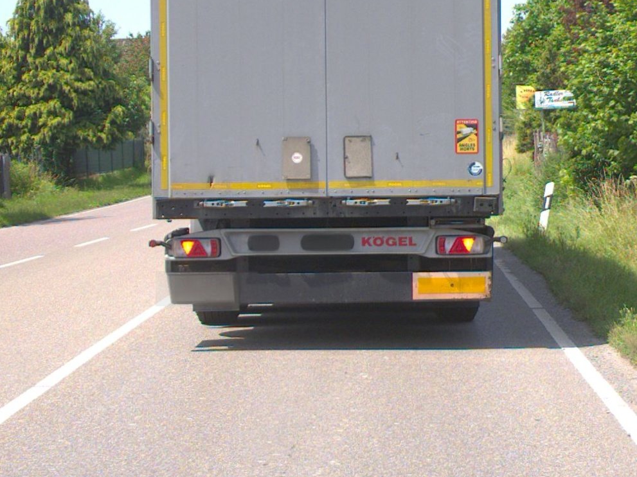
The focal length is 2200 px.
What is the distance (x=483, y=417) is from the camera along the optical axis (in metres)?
12.3

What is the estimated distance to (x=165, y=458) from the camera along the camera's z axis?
10.8 m

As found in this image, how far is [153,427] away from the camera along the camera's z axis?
39.2 ft

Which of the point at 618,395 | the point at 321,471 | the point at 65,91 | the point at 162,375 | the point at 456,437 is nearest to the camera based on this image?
the point at 321,471

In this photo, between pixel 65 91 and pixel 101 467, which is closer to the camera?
pixel 101 467

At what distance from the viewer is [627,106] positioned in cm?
3599

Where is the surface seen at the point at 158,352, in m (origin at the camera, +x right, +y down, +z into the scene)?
(-1.17, 0.84, 16.27)

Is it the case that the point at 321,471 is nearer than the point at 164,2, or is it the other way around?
the point at 321,471

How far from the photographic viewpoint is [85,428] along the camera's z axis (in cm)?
1189

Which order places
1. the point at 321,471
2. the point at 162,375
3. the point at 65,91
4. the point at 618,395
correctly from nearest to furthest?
the point at 321,471
the point at 618,395
the point at 162,375
the point at 65,91

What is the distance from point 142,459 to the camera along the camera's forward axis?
35.9 ft

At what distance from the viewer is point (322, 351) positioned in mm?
16317

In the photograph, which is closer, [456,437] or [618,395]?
[456,437]

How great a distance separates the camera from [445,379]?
14408 millimetres

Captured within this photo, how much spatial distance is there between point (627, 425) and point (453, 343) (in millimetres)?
5033

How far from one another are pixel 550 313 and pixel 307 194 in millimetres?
4745

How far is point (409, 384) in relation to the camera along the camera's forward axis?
14184mm

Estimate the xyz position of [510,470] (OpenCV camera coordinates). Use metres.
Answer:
(0.90, 1.09, 10.39)

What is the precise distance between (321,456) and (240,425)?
4.02 ft

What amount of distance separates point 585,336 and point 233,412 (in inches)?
211

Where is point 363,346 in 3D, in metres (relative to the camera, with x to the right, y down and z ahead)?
(0.33, 0.80, 16.29)

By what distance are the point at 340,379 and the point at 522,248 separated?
18.0 meters

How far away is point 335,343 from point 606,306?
299cm
